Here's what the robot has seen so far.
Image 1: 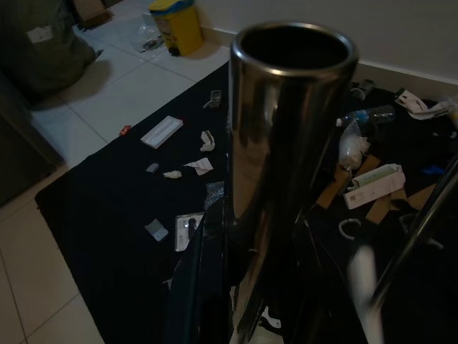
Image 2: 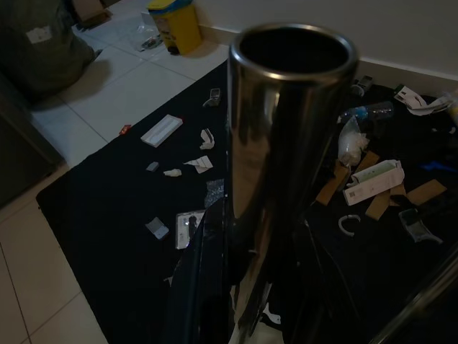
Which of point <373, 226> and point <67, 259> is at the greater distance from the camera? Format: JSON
{"value": "point <67, 259>"}
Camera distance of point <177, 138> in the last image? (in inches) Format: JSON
{"value_in": 42.6}
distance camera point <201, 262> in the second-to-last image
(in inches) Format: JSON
{"value_in": 2.6}
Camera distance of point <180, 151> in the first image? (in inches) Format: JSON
{"value_in": 40.6}
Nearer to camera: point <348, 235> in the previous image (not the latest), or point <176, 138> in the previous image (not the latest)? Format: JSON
{"value": "point <348, 235> in the previous image (not the latest)"}
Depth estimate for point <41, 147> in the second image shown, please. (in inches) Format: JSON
{"value_in": 41.3}
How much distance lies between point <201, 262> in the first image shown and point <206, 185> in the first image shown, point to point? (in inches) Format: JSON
{"value_in": 33.1}
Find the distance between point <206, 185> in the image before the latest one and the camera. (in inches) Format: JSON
{"value_in": 35.6}
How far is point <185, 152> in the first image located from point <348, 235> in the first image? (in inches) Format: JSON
{"value_in": 23.3}
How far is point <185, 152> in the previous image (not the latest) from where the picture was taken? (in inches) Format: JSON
{"value_in": 40.2}
